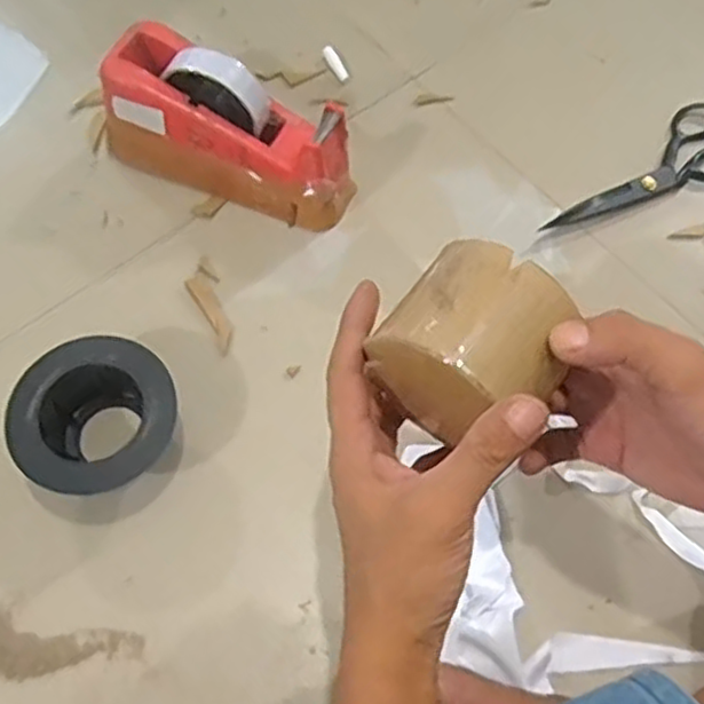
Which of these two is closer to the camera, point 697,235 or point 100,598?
point 100,598

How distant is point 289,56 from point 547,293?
1.556 feet

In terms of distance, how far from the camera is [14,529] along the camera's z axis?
54.1 cm

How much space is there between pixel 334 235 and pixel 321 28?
23.8 cm

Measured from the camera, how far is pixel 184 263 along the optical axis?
631 millimetres

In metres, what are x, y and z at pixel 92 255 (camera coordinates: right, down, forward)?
(-0.210, -0.078, 0.638)

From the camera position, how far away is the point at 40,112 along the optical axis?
70.4cm

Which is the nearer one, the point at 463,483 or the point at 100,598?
the point at 463,483

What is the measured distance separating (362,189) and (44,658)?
0.420 m

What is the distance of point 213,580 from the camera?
0.526 meters

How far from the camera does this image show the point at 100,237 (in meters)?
0.646

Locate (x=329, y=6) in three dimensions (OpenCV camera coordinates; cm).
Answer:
(-2.2, -33.3, 76.3)

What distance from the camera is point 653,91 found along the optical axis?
725mm

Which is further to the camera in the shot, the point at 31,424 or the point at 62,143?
the point at 62,143

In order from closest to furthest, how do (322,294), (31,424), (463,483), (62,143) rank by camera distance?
(463,483), (31,424), (322,294), (62,143)

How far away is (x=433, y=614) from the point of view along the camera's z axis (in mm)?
327

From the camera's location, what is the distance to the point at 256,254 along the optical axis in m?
0.633

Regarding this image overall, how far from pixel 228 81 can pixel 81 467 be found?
0.952ft

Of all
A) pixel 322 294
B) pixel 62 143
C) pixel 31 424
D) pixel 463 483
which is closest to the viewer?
pixel 463 483

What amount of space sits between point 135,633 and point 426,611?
26.5 cm

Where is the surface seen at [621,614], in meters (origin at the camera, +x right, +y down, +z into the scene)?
(0.176, 0.172, 0.516)

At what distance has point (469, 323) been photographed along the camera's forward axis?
0.341m
